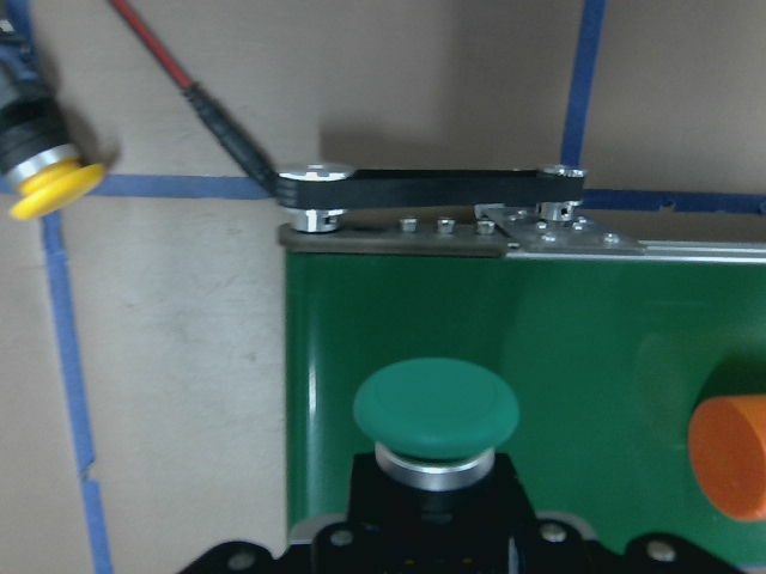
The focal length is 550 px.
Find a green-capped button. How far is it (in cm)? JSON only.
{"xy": [443, 409], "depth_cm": 12.2}
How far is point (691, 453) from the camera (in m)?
0.233
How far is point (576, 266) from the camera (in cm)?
20.5
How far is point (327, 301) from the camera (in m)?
0.200
